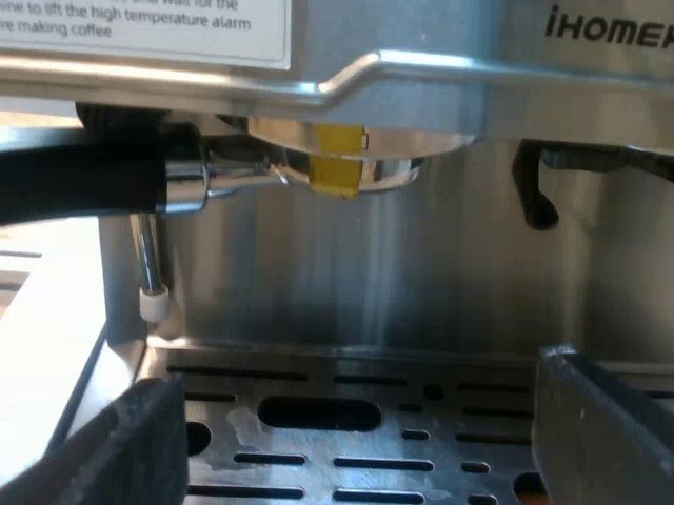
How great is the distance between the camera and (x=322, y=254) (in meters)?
0.298

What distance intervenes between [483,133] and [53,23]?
92 mm

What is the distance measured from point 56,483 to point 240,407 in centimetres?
22.5

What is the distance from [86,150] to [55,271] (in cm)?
19.3

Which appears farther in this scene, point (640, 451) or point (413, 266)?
point (413, 266)

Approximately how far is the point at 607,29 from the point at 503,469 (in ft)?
0.655

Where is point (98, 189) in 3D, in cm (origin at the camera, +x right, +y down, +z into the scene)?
(-7.2, -2.2, 18.8)

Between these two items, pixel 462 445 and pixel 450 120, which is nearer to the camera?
pixel 450 120

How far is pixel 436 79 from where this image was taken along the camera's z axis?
0.137 m

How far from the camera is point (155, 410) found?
3.64 inches

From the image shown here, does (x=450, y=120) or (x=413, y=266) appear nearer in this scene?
(x=450, y=120)

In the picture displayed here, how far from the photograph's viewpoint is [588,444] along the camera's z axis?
0.092m

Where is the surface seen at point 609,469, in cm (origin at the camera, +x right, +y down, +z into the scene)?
(3.5, 2.7, 8.6)

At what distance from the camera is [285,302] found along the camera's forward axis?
1.029 feet

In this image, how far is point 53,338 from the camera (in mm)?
319

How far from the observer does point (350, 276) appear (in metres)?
0.305

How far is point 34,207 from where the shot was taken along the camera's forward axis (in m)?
0.182
